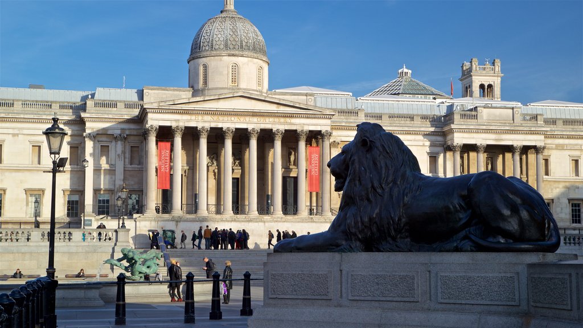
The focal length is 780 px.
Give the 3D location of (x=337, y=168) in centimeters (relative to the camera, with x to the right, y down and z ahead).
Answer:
(64, 7, 1098)

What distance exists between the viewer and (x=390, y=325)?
9.58 meters

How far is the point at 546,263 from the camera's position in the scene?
28.1 feet

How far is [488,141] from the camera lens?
195 ft

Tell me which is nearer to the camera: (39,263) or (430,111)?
(39,263)

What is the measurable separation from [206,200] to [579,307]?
4524 centimetres

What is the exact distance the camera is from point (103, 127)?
179ft

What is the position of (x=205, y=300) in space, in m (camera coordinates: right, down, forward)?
(-2.68, 4.24, 24.31)

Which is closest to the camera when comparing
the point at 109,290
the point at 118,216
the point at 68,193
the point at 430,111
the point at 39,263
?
the point at 109,290

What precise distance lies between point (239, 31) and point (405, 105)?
1633 centimetres

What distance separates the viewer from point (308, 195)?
56.9m

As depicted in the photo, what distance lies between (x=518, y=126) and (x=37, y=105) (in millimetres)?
35664

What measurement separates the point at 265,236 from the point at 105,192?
12.1 meters

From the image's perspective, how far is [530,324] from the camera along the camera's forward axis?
8680 millimetres

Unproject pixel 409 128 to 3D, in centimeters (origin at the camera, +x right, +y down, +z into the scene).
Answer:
(900, -268, 5991)

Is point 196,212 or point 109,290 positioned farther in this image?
point 196,212

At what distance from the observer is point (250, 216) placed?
169ft

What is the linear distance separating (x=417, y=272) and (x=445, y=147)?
170ft

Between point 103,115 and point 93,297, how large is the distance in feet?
115

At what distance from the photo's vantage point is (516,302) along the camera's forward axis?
8.95 metres

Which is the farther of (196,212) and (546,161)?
(546,161)

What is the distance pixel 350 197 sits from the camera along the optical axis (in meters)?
10.6

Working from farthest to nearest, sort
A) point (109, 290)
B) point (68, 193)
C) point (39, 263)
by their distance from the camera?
point (68, 193), point (39, 263), point (109, 290)
